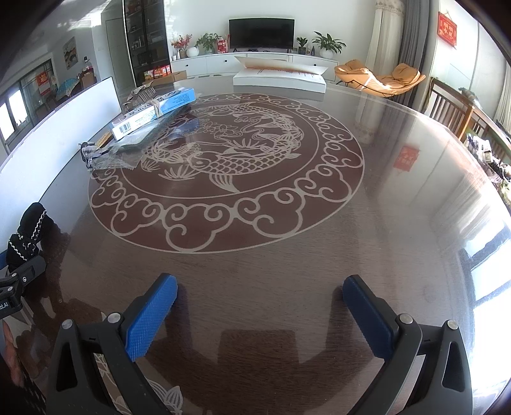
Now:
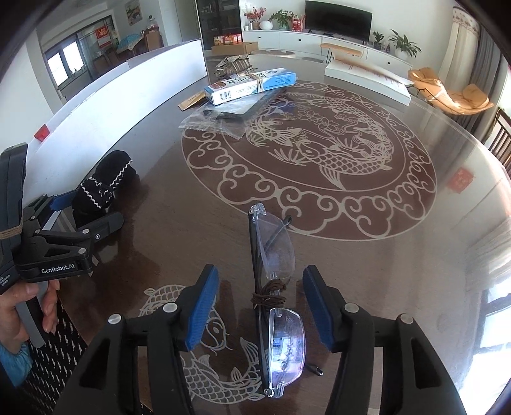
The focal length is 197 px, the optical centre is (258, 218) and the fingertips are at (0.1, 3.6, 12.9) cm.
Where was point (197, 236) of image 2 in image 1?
[95, 274]
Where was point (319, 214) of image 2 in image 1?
[206, 226]
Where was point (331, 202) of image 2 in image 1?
[220, 209]
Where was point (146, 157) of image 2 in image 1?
[63, 206]
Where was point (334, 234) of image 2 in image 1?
[226, 245]
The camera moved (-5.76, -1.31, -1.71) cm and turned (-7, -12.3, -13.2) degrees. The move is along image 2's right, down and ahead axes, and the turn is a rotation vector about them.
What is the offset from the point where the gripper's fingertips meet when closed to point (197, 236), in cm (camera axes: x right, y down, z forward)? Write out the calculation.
In image 1: (95, 274)
Lens distortion: too large to triangulate
Depth ≈ 15.8 cm
Right of the camera ≈ -5.1 cm
Down from the camera ≈ 1.4 cm
From the fingertips = (right, down, depth) - fingertips = (-5.1, 1.4, 15.8) - (0.1, 3.6, 12.9) = (-5.2, -2.2, 2.9) cm
Is that point where the fingertips would close? no
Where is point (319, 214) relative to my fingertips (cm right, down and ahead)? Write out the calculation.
In image 1: (206, 226)
Lens distortion: small
Corrected for the turn = (206, 226) rotated by (7, 12.3, 13.2) degrees = (251, 195)
Parallax in x = 251 - 319 = -68 px
Pixels from centre = 251 - 258 = -7 px
Depth = (focal length × move right - pixels from centre × move ahead) / parallax = (197 × (-5.76) - (-7) × (-1.71)) / (-68) = (-1134.72 - 11.97) / (-68) = -1146.69 / (-68) = 16.9 cm
Right of the camera ≈ 5.4 cm
Down from the camera ≈ -0.4 cm
From the fingertips = (right, down, depth) - fingertips = (5.4, -0.4, 16.9) - (0.1, 3.6, 12.9) = (5.3, -4.0, 4.0) cm
Is that point where the fingertips would close? no
